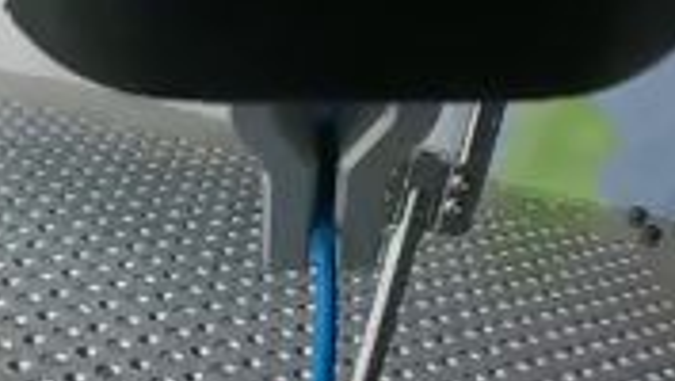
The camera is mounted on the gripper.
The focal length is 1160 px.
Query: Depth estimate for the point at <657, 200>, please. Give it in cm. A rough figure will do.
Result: 93 centimeters
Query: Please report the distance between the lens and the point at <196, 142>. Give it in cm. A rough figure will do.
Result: 66 centimeters
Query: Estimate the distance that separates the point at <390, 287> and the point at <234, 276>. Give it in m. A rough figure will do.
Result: 0.19 meters
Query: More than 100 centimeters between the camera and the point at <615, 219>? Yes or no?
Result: no
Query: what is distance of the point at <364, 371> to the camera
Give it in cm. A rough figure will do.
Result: 33 centimeters
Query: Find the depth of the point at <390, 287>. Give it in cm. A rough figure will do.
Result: 32 centimeters
